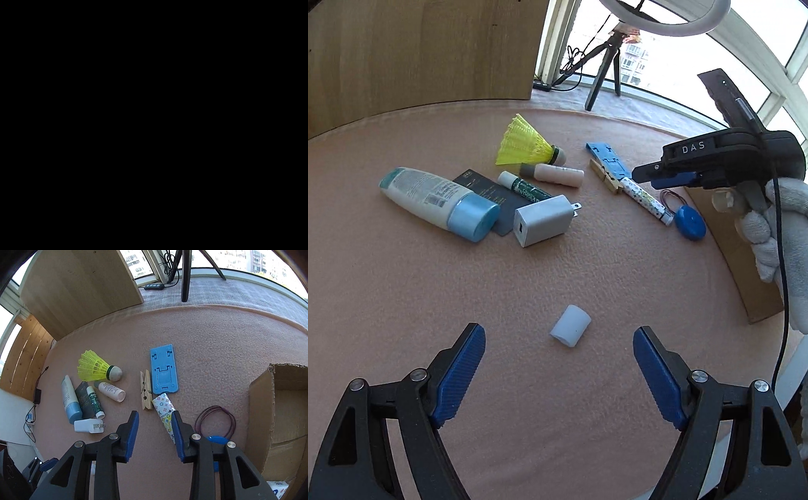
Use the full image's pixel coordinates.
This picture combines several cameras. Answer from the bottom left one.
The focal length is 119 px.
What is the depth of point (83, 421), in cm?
16.5
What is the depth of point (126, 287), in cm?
22.2
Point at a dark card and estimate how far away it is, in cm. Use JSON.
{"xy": [83, 398], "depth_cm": 22.7}
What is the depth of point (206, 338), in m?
0.171
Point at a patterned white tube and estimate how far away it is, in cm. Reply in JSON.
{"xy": [165, 413], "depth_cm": 14.9}
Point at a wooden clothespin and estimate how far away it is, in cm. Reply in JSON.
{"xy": [146, 392], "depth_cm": 16.7}
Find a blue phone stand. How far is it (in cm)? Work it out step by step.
Pixel: (164, 369)
Endpoints: (151, 371), (176, 367)
Size in the image = √((176 − 151)² + (371 − 367)²) = 25 px
Real size ≈ 3.8 cm
Distance = focal length × real size / size in the image = 119 × 3.8 / 25 = 18.1 cm
